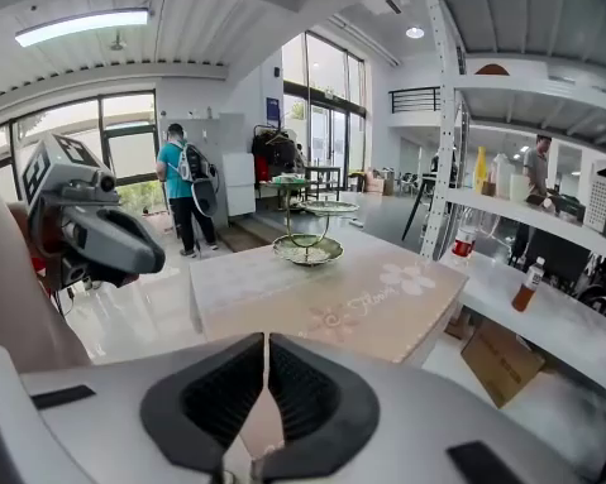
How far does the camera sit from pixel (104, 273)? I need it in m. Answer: About 0.13 meters from the camera.
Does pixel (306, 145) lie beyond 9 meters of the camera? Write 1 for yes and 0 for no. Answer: 0
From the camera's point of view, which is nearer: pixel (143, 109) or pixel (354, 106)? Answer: Should be pixel (143, 109).
